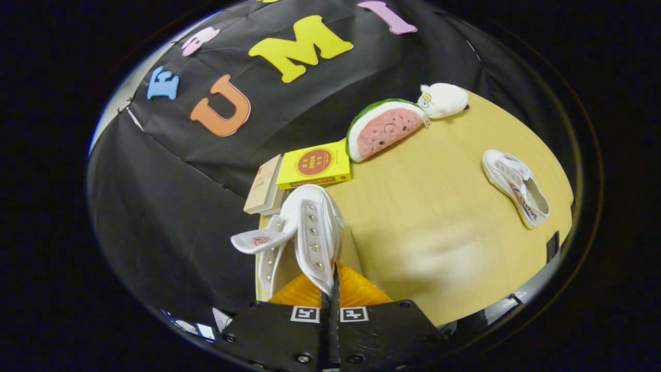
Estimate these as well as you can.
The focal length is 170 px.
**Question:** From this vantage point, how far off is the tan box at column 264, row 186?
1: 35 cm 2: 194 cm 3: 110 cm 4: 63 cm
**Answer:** 4

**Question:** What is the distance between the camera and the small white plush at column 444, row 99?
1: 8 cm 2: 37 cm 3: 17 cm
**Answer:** 2

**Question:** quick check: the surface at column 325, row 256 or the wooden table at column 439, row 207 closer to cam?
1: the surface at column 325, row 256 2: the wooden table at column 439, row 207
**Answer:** 1

